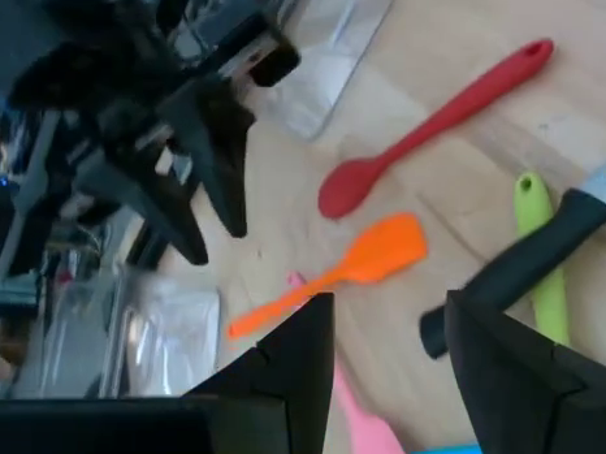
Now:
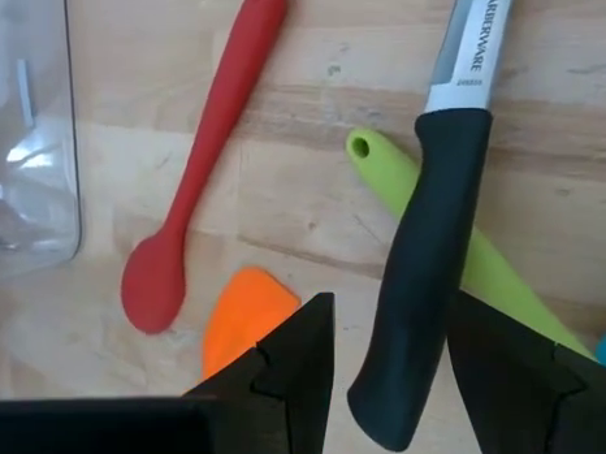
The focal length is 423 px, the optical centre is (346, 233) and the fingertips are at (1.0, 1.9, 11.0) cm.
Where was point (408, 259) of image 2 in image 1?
[503, 262]
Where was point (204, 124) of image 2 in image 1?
[440, 112]
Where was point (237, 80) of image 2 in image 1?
[479, 98]
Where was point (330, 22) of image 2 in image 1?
[561, 97]
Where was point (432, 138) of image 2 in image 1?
[567, 206]
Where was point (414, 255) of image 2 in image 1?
[507, 261]
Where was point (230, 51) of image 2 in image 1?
[485, 79]
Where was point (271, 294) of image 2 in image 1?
[413, 238]
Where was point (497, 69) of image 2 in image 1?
out of view
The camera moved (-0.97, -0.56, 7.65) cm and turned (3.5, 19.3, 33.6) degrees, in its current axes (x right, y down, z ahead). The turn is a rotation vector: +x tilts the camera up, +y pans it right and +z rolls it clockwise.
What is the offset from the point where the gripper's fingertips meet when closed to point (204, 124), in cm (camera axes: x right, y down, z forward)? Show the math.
Match in image 1: (440, 112)
Lens distortion: small
Without the rotation = (440, 112) rotated by (-3.5, -19.3, -33.6) degrees = (229, 147)
Shift in x = 229 - 204 = 25 px
Pixels from centre = 229 - 346 = -117 px
Depth = (focal length * move right - pixels from centre * move ahead) / shift = (423 * (-0.97) - (-117) * 7.65) / 25 = (-410.31 - (-895.05)) / 25 = 484.74 / 25 = 19.4 cm
Right of the camera = (x - centre x) * depth / focal length = (204 - 346) * 19.4 / 423 = -6.5 cm
Down from the camera = (y - centre y) * depth / focal length = (124 - 233) * 19.4 / 423 = -5.0 cm
Offset = (right, down, depth) - fingertips = (-6.5, -5.0, 19.4) - (1.0, 1.9, 11.0) = (-7.5, -6.9, 8.4) cm
If I closed now, would that point be between the fingertips? no
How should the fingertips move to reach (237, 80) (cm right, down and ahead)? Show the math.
Match in image 1: (479, 98)
Lens distortion: small
Without the rotation = (479, 98) rotated by (-3.5, -19.3, -33.6) degrees = (254, 118)
Shift in y = 118 - 80 = 38 px
Pixels from centre = 118 - 233 = -115 px
Depth = (focal length * move down - pixels from centre * move ahead) / shift = (423 * (-0.56) - (-115) * 7.65) / 38 = (-236.88 - (-879.75)) / 38 = 642.87 / 38 = 16.9 cm
Right of the camera = (x - centre x) * depth / focal length = (237 - 346) * 16.9 / 423 = -4.4 cm
Down from the camera = (y - centre y) * depth / focal length = (80 - 233) * 16.9 / 423 = -6.1 cm
Offset = (right, down, depth) - fingertips = (-4.4, -6.1, 16.9) - (1.0, 1.9, 11.0) = (-5.4, -8.0, 5.9) cm
If I closed now, would that point be between the fingertips? no
